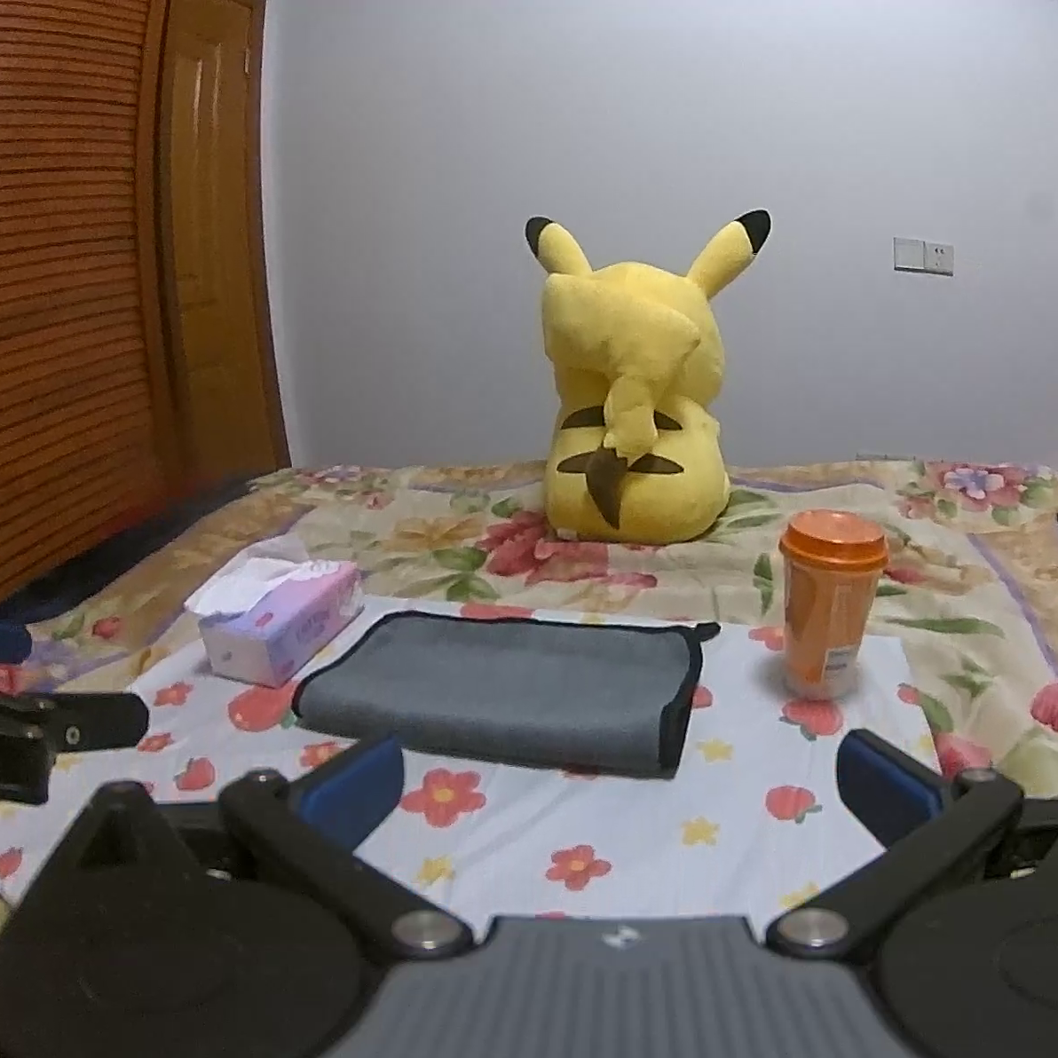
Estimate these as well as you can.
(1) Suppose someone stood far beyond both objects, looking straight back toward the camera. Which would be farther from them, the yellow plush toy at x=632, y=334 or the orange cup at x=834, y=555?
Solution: the orange cup
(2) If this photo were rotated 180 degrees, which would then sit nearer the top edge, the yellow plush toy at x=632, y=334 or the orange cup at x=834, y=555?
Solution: the orange cup
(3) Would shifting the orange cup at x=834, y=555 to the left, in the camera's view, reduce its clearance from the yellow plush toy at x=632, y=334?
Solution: yes
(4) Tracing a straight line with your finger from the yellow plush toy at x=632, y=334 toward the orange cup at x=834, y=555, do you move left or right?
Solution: right
